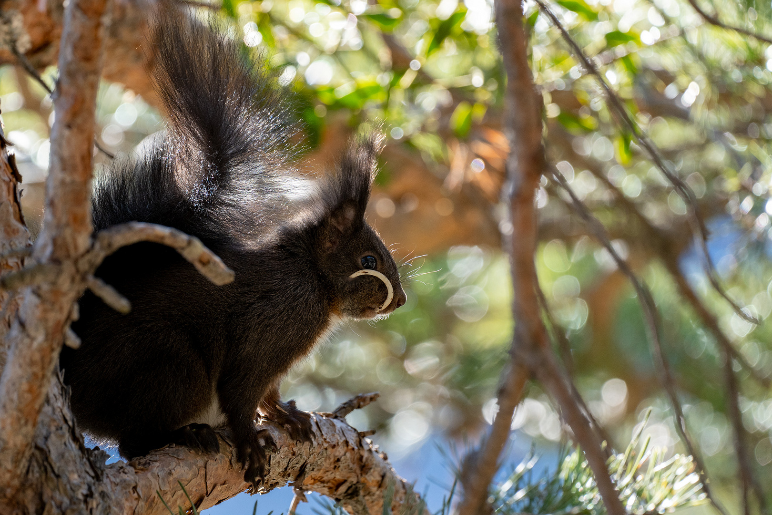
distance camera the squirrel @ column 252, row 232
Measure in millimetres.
588
